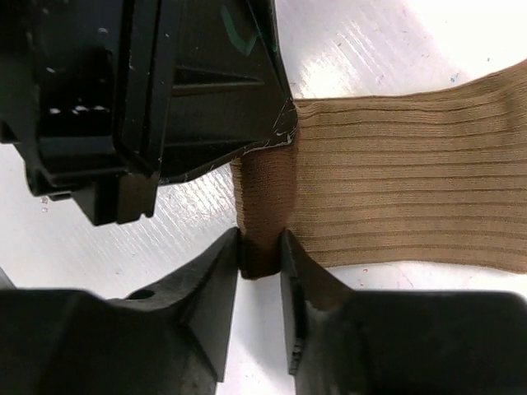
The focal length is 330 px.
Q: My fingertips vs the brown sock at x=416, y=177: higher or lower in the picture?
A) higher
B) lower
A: B) lower
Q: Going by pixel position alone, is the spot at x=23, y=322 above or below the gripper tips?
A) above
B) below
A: B) below
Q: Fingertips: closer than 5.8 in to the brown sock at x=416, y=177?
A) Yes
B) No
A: A) Yes
